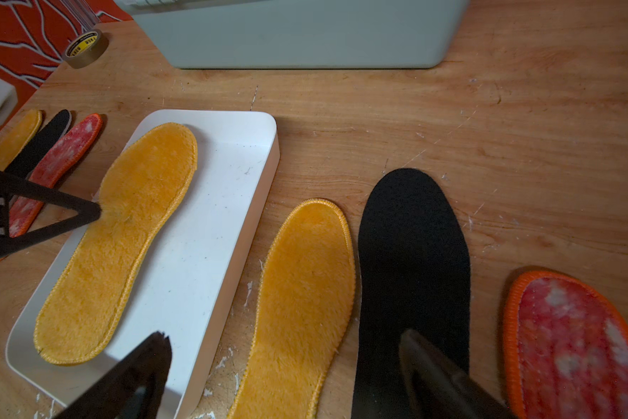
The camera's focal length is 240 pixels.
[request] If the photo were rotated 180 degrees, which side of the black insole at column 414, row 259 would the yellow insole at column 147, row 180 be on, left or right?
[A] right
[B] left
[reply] A
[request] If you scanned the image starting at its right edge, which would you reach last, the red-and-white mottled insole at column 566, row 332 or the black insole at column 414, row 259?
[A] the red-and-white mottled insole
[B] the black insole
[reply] B
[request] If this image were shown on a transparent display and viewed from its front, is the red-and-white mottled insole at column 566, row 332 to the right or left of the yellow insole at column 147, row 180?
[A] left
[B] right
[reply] B
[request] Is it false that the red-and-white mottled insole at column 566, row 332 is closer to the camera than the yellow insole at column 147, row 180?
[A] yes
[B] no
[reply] B
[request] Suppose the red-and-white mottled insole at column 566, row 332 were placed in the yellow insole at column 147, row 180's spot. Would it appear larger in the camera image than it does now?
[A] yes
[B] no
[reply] B
